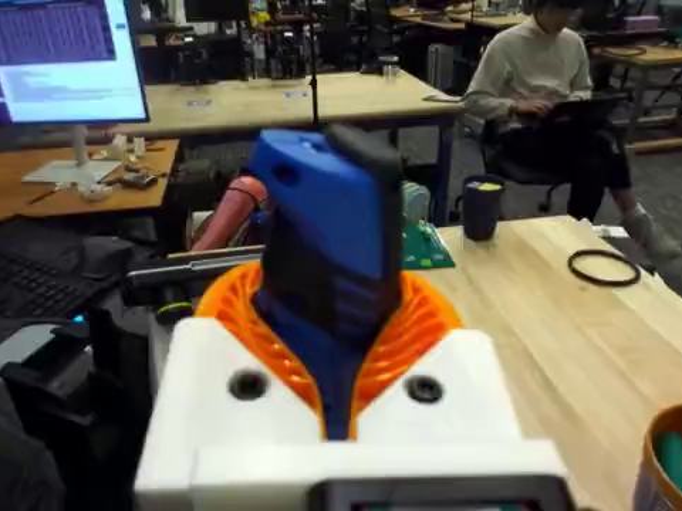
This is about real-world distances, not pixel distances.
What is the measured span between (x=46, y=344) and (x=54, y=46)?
131.2 cm

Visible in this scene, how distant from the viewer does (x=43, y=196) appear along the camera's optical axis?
1.432m

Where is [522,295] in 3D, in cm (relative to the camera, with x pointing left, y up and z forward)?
(-26.6, -5.9, 77.5)

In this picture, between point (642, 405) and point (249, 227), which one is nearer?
point (642, 405)

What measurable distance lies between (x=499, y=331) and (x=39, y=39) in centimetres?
140.6

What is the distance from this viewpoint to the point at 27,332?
15.03 inches

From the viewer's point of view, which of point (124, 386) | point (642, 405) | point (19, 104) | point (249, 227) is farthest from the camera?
point (19, 104)

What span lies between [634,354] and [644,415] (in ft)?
0.347

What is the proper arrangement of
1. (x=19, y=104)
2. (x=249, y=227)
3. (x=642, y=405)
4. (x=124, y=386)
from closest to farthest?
(x=124, y=386) → (x=642, y=405) → (x=249, y=227) → (x=19, y=104)

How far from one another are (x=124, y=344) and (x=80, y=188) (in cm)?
134.1

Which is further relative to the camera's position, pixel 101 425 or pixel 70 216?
pixel 70 216

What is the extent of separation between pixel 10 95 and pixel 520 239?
1.442m

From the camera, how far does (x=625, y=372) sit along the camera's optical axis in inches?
24.89

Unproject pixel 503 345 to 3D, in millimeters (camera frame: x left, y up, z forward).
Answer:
(-209, -116, 678)

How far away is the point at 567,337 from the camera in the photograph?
0.690 metres

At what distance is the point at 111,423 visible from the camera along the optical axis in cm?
34.7

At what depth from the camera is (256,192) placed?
104.7 cm

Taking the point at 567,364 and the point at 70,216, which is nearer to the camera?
the point at 567,364

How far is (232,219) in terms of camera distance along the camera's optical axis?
3.364 ft

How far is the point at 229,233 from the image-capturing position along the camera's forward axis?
40.36 inches

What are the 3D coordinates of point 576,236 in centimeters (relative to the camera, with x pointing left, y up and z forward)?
(-41.6, 3.4, 93.6)

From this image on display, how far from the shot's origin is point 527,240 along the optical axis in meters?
0.924

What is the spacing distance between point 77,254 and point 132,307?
0.694 m
